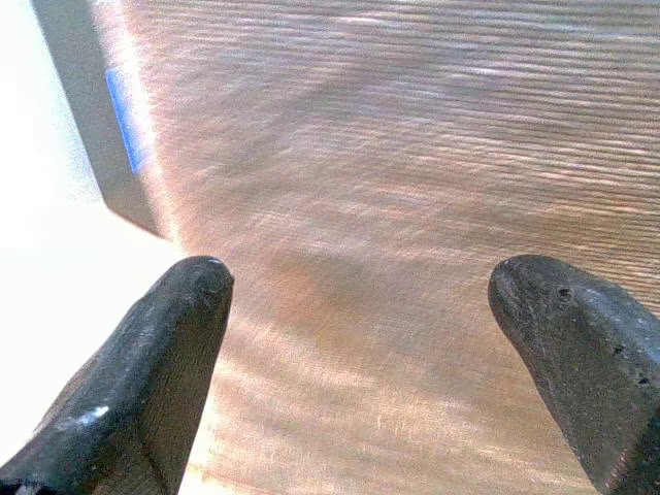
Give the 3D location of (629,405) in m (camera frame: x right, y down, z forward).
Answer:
(0.045, 0.024, 0.061)

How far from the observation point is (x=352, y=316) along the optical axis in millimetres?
151

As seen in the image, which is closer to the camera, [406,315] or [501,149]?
[501,149]

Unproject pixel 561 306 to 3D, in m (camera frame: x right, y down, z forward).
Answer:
(0.043, 0.012, 0.075)

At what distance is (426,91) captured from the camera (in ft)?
0.337

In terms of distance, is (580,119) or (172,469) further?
(580,119)

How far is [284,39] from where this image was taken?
106 millimetres

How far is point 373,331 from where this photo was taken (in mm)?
152

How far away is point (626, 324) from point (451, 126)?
6.0 cm

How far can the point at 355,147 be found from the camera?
11.4cm

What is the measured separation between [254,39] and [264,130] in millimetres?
24

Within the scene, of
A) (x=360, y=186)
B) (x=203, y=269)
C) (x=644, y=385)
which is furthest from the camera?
(x=360, y=186)

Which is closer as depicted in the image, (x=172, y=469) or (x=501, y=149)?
(x=172, y=469)

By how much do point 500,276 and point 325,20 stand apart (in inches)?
2.92

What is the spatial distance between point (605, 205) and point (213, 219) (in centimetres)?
11.7

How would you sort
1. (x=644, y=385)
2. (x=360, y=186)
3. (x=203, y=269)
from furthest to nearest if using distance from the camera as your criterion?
1. (x=360, y=186)
2. (x=203, y=269)
3. (x=644, y=385)

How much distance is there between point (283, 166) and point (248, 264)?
4.4 cm

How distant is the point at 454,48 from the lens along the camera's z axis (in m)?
0.096

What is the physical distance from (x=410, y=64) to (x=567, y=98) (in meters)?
0.037

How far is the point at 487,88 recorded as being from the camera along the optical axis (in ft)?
0.325

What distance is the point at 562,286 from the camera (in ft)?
0.250

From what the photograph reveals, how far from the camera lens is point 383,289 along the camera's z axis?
0.458 feet

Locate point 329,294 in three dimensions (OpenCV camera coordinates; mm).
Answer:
(0, 19, 149)
